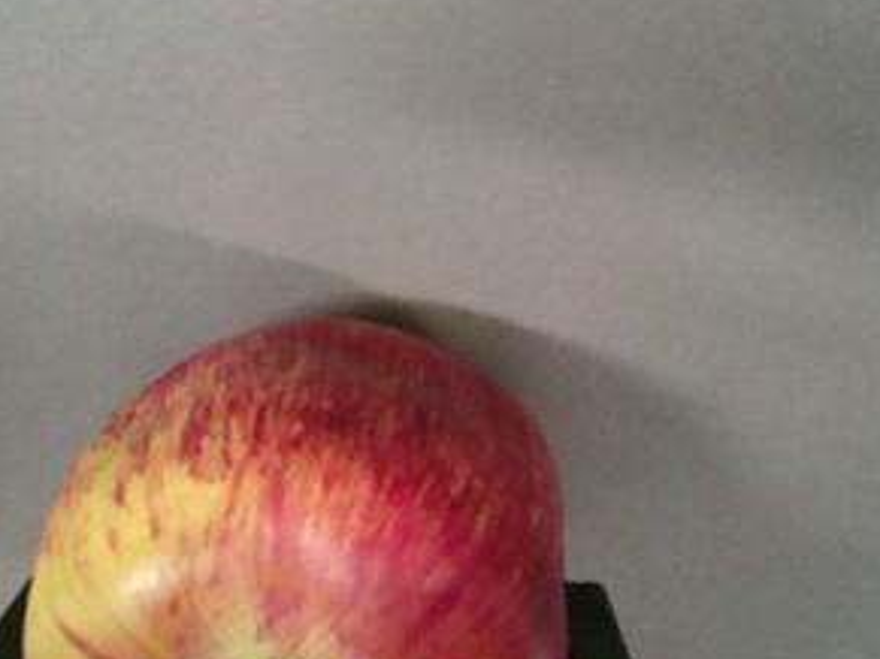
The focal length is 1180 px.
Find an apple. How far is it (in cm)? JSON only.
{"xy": [294, 633], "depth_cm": 12.0}
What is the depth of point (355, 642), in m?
0.12
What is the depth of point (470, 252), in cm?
17.3
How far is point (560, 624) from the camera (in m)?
0.13
